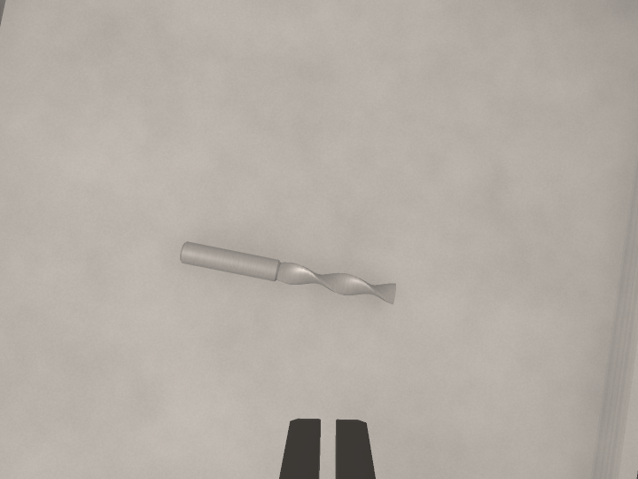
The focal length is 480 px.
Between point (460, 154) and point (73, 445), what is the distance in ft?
0.68

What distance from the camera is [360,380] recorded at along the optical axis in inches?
8.21

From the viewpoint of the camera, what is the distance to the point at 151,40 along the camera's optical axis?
210 mm

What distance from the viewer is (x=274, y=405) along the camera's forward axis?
20.6 cm

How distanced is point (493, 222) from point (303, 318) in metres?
0.09

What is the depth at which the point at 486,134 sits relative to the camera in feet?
0.71

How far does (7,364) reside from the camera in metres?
0.20

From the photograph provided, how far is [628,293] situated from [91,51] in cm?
25.5

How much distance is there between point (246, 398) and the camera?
20.6 centimetres

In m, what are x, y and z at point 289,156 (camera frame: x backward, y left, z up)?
(-0.211, 0.013, 0.036)

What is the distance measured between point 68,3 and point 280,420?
0.20m

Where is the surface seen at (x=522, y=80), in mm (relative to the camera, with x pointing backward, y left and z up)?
(-218, -92, 72)

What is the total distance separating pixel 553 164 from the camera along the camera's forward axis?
0.22 metres

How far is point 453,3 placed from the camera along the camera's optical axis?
218 mm
